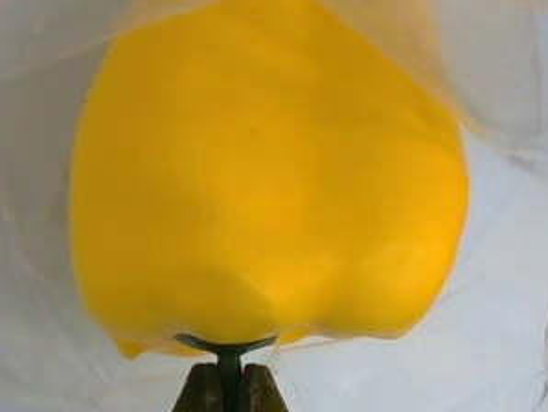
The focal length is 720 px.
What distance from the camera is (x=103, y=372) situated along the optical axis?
18.6 cm

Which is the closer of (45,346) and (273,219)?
(273,219)

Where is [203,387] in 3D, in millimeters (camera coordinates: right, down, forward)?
(-13, 32, 127)

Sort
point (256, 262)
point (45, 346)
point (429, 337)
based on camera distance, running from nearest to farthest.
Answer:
point (256, 262)
point (45, 346)
point (429, 337)

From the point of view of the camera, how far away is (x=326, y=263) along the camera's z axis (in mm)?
123

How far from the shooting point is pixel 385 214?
0.415 feet

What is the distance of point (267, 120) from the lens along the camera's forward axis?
0.408 feet

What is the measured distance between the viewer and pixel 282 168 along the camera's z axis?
123 millimetres

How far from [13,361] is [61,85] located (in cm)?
6.9

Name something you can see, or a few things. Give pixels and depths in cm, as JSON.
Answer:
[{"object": "yellow fruit", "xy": [269, 166], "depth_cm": 12.2}]

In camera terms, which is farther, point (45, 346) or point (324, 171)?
point (45, 346)

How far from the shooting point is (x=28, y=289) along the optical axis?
0.175 metres

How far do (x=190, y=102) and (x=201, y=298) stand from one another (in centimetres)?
3.3

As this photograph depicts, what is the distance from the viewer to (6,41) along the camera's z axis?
0.164m

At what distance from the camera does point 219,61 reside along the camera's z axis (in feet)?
0.416

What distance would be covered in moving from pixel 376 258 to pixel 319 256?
10 mm

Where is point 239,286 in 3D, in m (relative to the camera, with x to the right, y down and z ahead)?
(-0.006, 0.013, 0.119)
